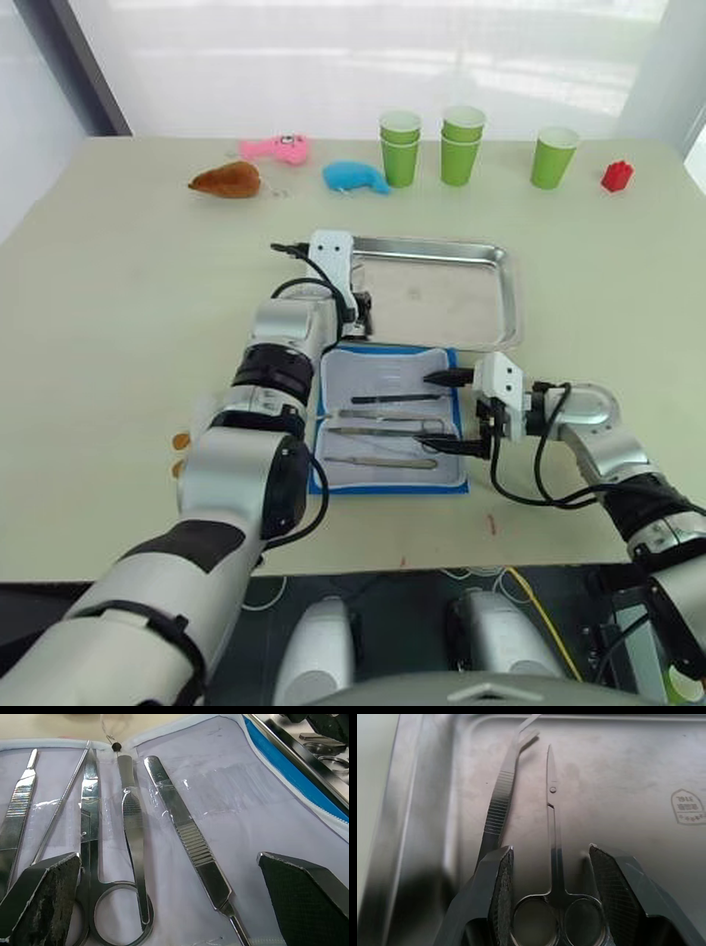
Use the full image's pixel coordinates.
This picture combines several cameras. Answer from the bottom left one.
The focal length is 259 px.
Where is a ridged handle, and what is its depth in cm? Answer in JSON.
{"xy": [193, 855], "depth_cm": 10.8}
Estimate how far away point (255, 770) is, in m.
0.140
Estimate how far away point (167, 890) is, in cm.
9.9
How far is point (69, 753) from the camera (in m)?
0.162
